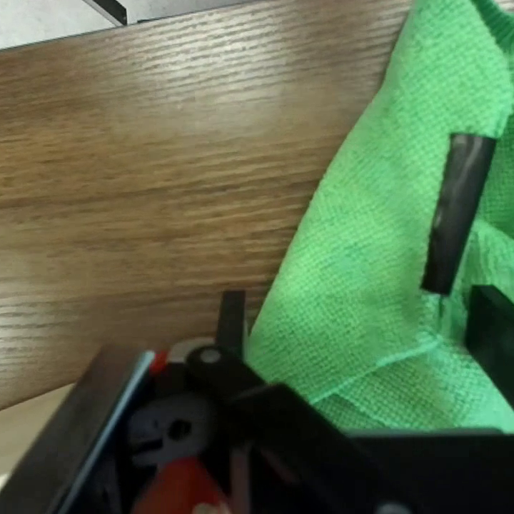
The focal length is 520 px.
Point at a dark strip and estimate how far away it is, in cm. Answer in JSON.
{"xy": [459, 214], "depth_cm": 17.1}
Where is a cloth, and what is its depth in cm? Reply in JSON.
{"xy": [381, 186], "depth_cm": 18.1}
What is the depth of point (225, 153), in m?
0.220
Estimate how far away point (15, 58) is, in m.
0.228
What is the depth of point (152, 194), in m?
0.228
